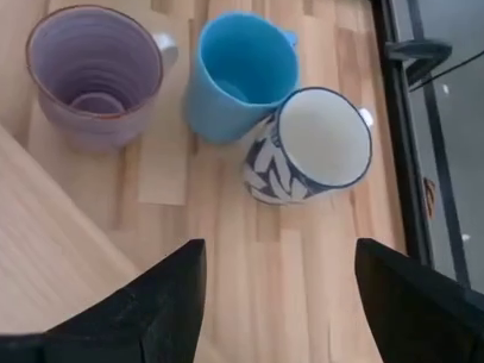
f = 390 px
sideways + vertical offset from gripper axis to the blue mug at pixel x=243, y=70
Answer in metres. left by 0.017 m, then up by 0.029 m
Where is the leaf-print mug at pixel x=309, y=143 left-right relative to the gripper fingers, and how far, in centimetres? right by 3.5 cm
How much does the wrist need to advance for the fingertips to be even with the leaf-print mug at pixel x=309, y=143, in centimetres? 19.3 cm
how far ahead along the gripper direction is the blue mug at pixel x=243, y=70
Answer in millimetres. 293 mm
